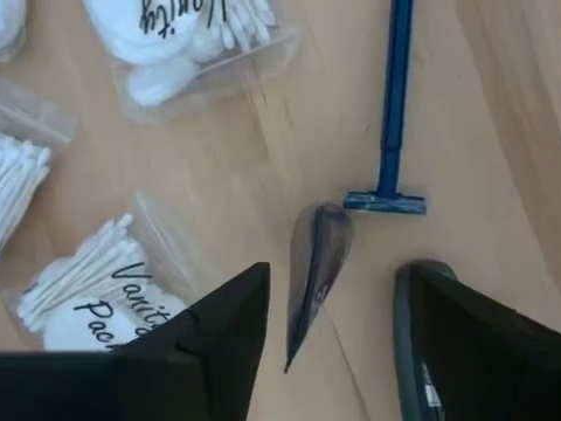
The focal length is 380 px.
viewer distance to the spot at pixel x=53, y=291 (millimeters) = 211
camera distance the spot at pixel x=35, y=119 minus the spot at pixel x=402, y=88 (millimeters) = 41
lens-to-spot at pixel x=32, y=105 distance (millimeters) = 216
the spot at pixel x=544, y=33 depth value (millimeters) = 168
